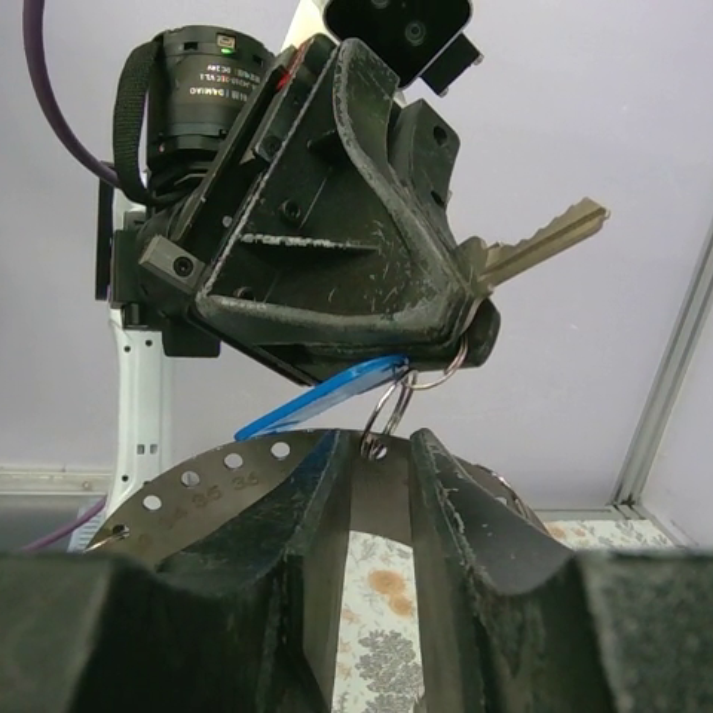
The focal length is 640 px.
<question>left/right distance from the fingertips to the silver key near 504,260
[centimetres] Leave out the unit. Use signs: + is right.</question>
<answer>+2.5</answer>
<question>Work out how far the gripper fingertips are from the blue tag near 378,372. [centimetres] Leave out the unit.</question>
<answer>1.7</answer>
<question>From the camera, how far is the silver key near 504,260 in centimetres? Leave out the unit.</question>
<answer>12.7</answer>
